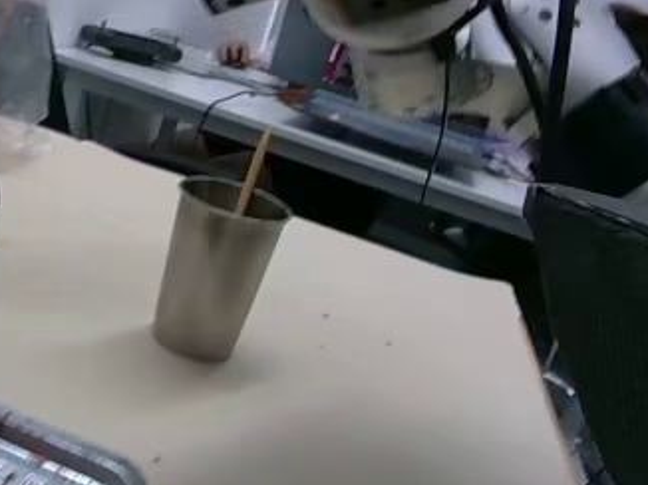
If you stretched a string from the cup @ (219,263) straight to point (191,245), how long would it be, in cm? roughly 1.7 cm
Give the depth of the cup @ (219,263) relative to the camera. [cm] roughly 39.9 cm
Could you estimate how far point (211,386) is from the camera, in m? roughly 0.397 m
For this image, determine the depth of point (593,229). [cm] roughly 9.2 cm
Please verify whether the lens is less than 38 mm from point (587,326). no
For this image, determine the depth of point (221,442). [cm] roughly 35.4 cm
